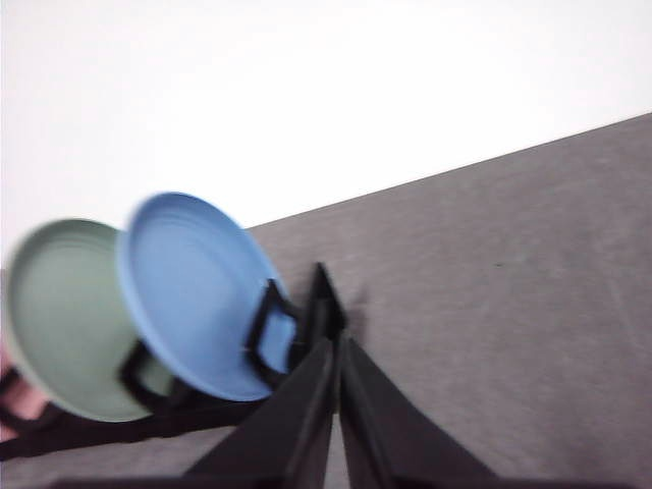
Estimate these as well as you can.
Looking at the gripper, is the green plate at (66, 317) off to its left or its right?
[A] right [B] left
B
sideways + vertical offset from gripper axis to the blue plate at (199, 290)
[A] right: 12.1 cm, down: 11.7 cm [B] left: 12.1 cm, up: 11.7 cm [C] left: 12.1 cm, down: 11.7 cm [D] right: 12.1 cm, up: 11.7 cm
C
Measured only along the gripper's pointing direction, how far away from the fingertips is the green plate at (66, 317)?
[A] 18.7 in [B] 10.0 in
B
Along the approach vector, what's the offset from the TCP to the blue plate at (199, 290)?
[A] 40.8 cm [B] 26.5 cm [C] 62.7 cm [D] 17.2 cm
B
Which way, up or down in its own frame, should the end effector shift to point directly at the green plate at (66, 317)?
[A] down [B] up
A
